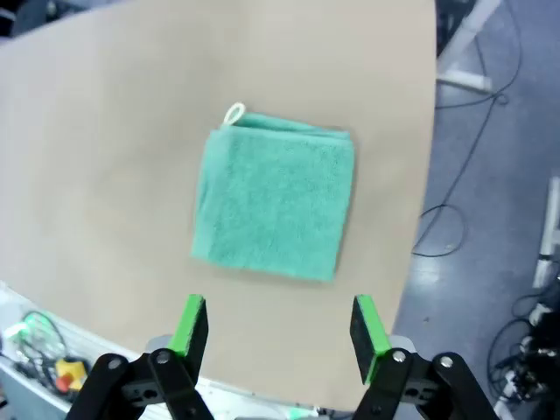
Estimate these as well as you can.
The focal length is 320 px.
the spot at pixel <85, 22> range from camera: 42.7 centimetres
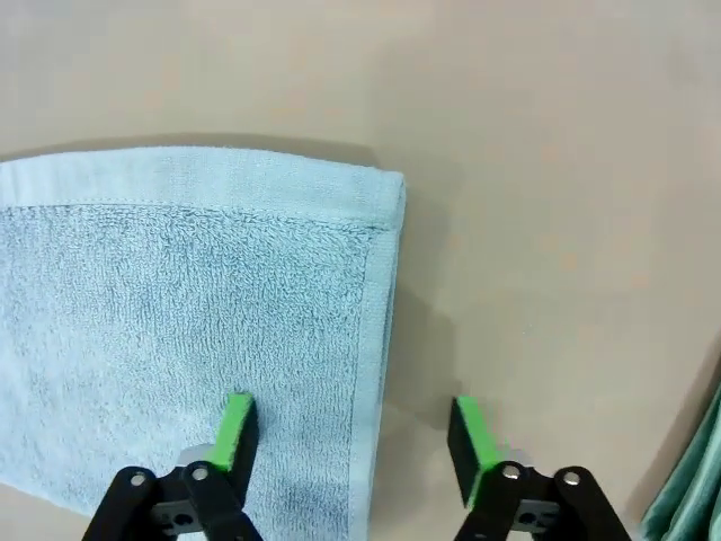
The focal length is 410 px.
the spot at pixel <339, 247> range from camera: 12.5 centimetres
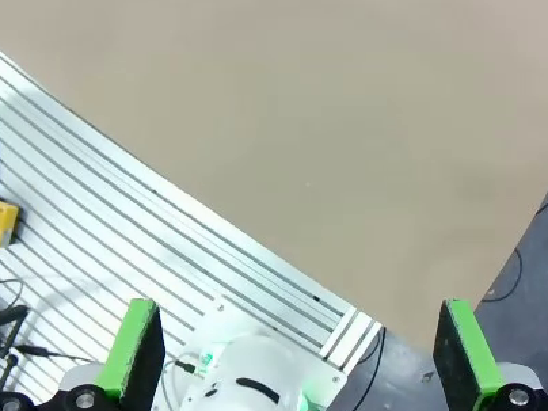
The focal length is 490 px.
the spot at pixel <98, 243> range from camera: 78.0 centimetres
